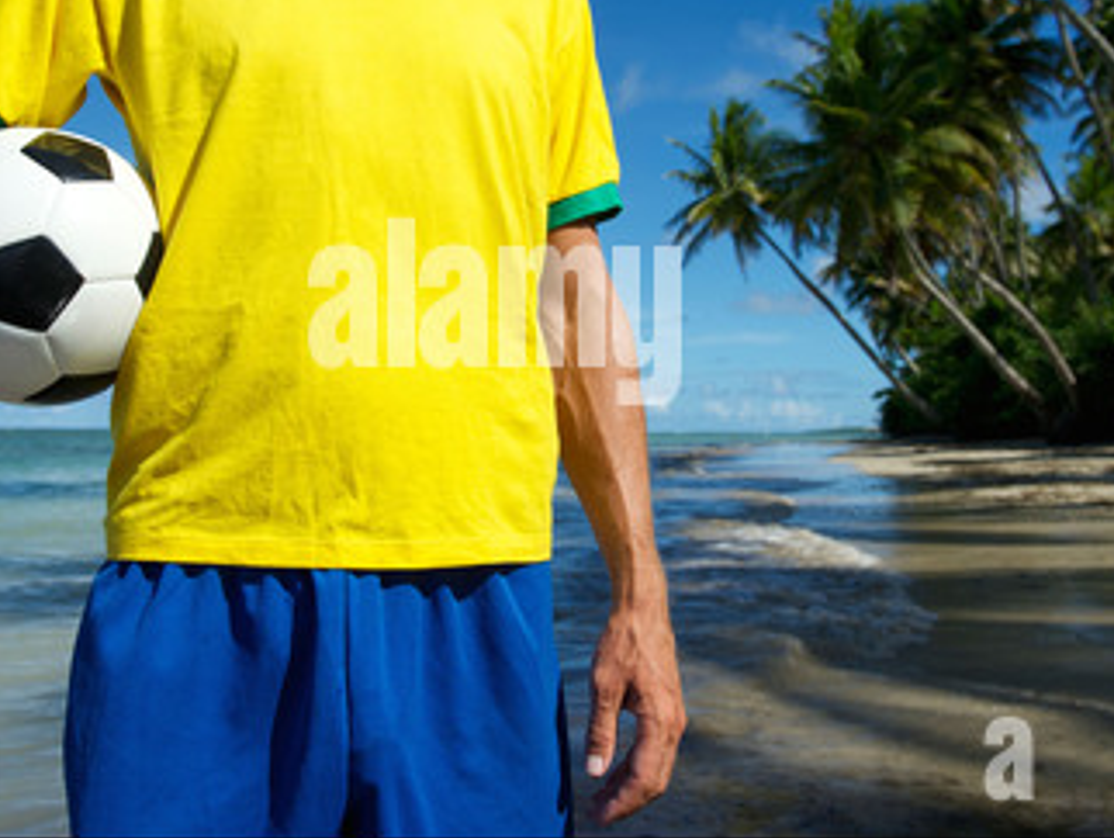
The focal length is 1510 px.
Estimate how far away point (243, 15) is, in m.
1.203
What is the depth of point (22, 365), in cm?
126.5
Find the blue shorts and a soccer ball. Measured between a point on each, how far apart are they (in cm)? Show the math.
Blue shorts: at (316, 704), depth ≈ 114.5 cm
Soccer ball: at (22, 264), depth ≈ 127.2 cm
Gap in the image plane ≈ 43.1 cm
Depth gap = 127.2 - 114.5 = 12.7 cm
Total distance = √(gap in the image plane² + depth gap²) = √(43.1² + 12.7²) = 44.9 cm
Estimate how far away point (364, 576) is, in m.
1.184
